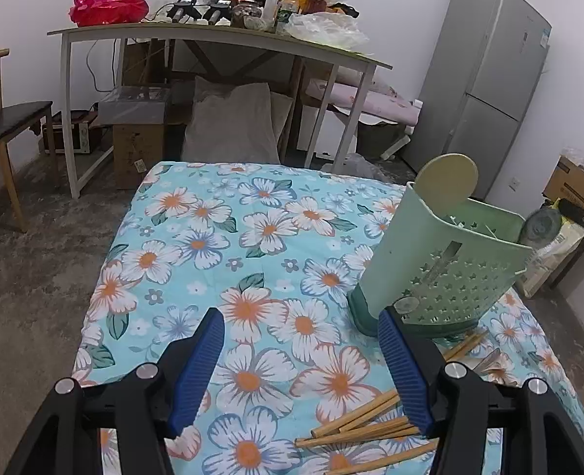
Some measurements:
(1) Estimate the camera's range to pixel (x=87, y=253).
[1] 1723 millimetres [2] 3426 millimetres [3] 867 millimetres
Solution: 3
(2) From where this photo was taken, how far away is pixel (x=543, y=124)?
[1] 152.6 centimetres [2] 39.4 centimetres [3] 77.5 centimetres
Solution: 1
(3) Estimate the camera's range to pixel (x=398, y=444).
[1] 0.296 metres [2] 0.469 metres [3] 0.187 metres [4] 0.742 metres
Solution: 3
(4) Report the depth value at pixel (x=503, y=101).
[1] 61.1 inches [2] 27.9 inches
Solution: 1
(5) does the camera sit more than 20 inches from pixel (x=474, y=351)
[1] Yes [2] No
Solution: 2
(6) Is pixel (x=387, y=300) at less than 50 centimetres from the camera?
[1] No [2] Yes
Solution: 2
